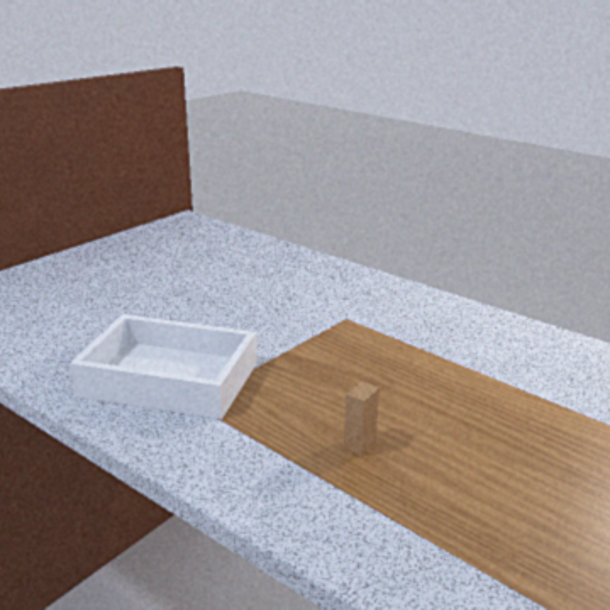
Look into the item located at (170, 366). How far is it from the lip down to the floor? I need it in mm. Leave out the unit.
37
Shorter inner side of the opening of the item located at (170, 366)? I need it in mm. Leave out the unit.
111
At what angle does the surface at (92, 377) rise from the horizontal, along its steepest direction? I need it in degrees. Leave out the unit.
90
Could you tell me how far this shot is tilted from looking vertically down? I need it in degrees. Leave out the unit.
63
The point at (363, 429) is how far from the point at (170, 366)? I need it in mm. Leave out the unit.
286
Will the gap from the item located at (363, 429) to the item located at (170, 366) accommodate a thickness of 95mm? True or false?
true
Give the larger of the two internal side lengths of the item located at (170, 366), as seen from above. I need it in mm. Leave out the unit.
166
